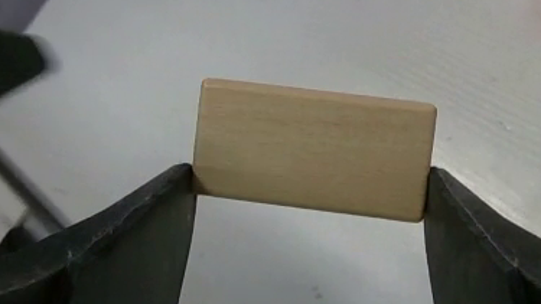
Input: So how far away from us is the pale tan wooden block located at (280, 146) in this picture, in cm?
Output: 14.0
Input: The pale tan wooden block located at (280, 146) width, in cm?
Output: 2.9
